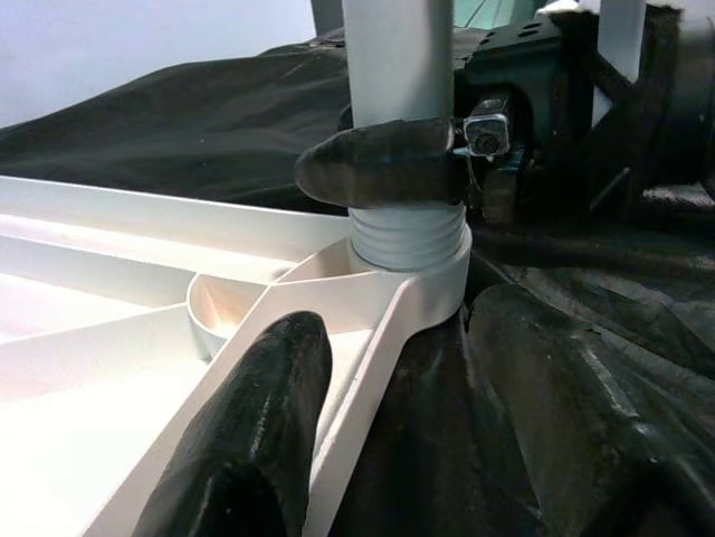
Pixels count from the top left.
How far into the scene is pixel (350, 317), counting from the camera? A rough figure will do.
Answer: 18 cm.
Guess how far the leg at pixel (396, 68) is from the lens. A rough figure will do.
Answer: 14 cm.
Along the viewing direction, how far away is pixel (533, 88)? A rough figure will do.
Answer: 12 cm.
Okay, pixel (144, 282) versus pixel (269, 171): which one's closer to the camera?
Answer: Pixel (144, 282).
